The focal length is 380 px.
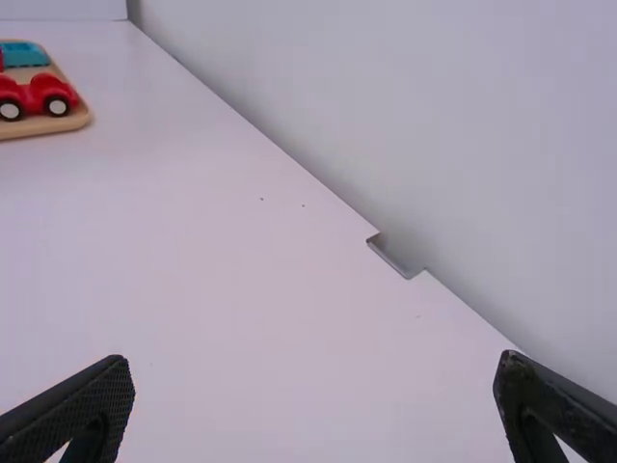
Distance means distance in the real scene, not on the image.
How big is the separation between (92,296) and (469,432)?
12.28 inches

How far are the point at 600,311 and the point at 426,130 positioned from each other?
223 mm

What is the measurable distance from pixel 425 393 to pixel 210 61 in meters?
0.60

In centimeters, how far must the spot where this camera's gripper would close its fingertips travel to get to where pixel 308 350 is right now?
21.9

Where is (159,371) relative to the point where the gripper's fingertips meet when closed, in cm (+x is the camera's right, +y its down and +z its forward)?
(-10.8, 6.2, 17.3)

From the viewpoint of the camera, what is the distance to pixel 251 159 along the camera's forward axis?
1.627ft

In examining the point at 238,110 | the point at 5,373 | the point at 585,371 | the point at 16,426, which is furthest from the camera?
the point at 238,110

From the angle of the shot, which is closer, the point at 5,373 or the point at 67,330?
the point at 5,373

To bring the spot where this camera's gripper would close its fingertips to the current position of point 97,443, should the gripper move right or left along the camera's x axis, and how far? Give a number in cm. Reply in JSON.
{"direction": "left", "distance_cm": 4.7}

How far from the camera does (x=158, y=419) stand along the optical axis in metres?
0.25

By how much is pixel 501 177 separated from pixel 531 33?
116mm

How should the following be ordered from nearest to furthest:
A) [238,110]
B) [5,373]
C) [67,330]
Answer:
1. [5,373]
2. [67,330]
3. [238,110]

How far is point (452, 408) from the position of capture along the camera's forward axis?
0.968ft

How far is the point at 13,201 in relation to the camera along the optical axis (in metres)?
0.36

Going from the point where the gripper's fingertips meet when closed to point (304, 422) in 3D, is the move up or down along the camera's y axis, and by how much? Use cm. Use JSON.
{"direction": "down", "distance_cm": 9.6}

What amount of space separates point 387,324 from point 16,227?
1.127ft

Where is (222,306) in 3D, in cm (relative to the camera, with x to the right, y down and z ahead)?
(-7.4, 5.9, 32.0)

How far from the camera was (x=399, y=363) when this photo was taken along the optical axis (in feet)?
1.03

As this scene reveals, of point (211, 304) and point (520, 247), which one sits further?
point (520, 247)

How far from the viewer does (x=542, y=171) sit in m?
0.32

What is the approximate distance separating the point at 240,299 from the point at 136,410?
115 millimetres

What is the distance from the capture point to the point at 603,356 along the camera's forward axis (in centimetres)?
32.3

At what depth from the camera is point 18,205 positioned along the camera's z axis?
35.3 cm

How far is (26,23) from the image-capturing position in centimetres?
66.3

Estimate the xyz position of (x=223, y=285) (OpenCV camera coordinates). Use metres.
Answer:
(-0.077, 0.044, 0.337)

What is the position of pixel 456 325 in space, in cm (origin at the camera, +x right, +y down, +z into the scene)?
(14.0, 8.5, 35.9)
